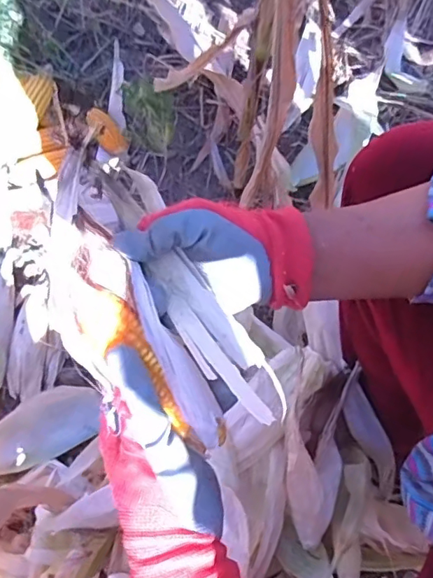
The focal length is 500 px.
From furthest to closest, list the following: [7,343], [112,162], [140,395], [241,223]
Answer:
[112,162] → [7,343] → [241,223] → [140,395]

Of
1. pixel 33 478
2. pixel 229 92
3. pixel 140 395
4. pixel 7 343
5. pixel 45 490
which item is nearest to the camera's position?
pixel 140 395

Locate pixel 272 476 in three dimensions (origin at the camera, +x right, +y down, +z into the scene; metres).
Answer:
(0.061, 0.206, 0.543)

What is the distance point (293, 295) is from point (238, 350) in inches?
2.92

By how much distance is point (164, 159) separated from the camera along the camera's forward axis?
922 millimetres

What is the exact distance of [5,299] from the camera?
2.557 ft

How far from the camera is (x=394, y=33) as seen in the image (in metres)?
0.903

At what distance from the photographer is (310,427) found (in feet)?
1.984

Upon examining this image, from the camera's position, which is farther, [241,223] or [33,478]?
[33,478]

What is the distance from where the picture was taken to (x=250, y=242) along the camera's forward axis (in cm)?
32.5

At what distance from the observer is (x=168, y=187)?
907 mm

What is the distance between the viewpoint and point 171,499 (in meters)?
0.273

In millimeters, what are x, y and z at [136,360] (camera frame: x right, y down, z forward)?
(-44, 40, 276)

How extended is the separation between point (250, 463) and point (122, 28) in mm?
846

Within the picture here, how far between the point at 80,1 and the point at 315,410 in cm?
87.6

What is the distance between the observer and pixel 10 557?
62.7 cm

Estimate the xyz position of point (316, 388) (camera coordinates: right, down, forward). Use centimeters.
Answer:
(11.4, 11.5, 57.7)

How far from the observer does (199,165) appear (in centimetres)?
93.9

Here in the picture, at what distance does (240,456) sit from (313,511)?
0.315 feet

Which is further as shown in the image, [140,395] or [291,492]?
[291,492]

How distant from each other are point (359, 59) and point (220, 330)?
762mm

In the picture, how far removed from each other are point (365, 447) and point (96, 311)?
442 mm

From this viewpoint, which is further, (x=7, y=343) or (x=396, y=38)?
(x=396, y=38)
